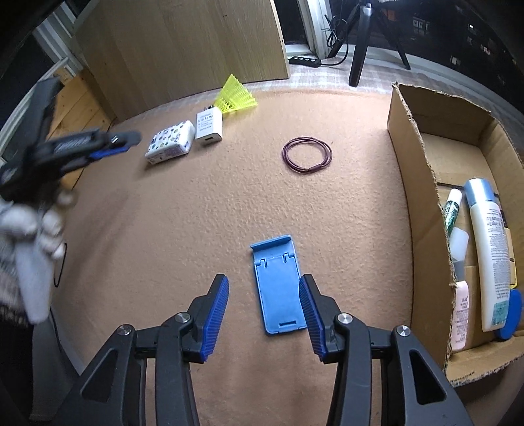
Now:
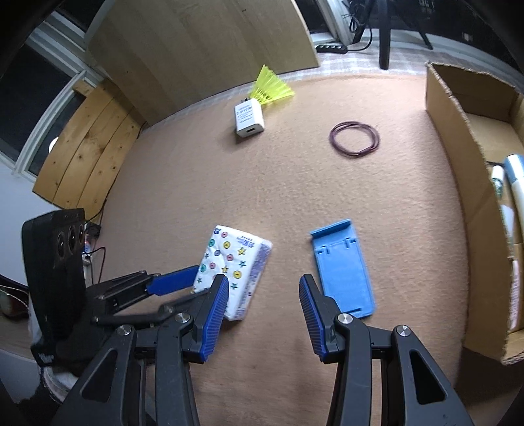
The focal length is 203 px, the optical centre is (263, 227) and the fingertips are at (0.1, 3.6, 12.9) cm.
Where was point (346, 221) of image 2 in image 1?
[286, 236]
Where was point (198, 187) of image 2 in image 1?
[154, 192]
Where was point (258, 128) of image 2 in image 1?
[216, 137]
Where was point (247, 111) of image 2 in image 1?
[207, 120]
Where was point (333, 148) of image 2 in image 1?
[284, 163]
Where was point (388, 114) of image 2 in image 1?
[346, 131]
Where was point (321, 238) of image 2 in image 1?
[261, 251]
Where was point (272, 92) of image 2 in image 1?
[236, 101]
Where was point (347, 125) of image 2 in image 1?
[302, 140]
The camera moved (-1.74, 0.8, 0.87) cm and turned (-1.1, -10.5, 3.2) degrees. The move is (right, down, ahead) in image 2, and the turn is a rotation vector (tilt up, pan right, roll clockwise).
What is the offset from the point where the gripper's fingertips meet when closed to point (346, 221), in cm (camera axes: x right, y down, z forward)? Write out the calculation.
Same point in image 1: (286, 236)
Lens distortion: too large to triangulate
Depth by eye ~ 15.5 cm
Right of the camera ~ 6.7 cm
Down from the camera ~ -0.5 cm
From the fingertips = (right, down, depth) - fingertips = (6.7, -0.5, 15.5) - (0.1, 3.6, 12.9) = (6.6, -4.1, 2.6) cm
Between the fingers? no
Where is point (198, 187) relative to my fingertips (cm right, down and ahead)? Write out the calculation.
Same point in image 1: (154, 192)
Lens distortion: too large to triangulate
Depth by eye ~ 27.3 cm
Right of the camera ~ -9.2 cm
Down from the camera ~ -5.7 cm
From the fingertips = (right, down, depth) - fingertips = (-9.2, -5.7, 27.3) - (0.1, 3.6, 12.9) = (-9.3, -9.3, 14.4) cm
Between the fingers? no
